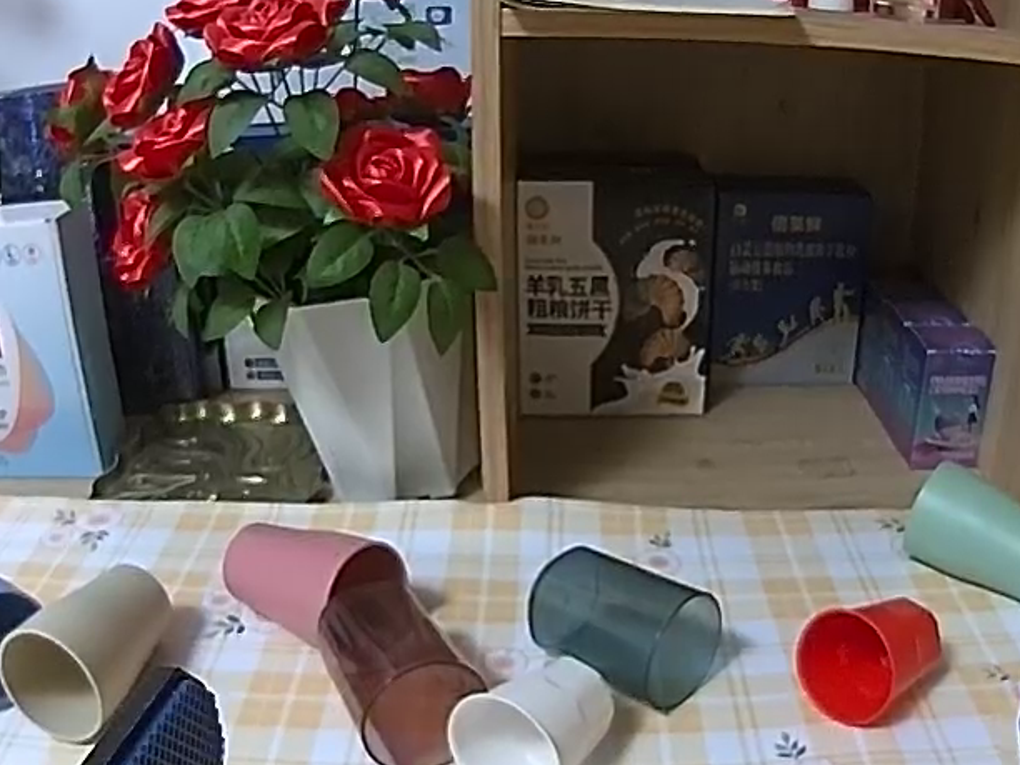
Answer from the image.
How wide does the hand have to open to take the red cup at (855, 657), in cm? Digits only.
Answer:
8.5
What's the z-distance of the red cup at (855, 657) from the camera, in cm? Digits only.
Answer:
58.0
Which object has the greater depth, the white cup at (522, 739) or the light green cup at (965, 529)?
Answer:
light green cup
